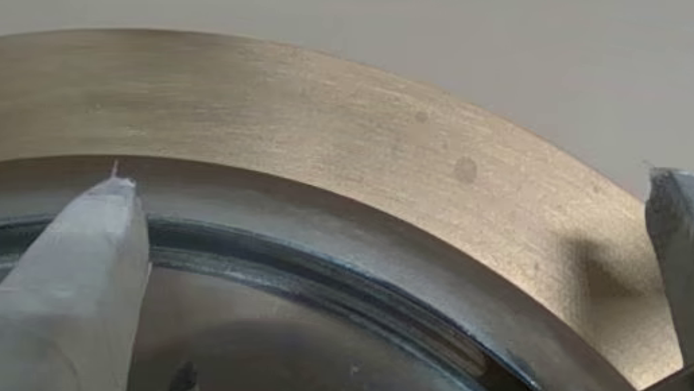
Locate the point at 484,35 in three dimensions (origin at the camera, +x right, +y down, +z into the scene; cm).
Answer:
(3.0, -3.5, 19.9)

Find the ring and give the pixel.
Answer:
(212, 108)

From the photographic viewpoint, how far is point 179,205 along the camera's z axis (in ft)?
0.535

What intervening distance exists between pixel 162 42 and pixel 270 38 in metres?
0.029

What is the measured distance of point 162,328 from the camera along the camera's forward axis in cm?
15.9

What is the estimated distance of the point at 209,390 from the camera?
6.12 inches

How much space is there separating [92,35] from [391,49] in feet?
0.210

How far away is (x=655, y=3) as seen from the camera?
205 millimetres

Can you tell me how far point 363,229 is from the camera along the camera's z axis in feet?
0.538

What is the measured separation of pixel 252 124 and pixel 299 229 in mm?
23

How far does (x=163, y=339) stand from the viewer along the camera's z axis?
158 mm

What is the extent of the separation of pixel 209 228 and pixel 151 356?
26 mm

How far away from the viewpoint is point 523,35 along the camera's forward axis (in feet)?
0.655

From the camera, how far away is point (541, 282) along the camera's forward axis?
0.162 m

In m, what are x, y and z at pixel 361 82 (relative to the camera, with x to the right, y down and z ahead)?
(0.003, -0.022, 0.175)
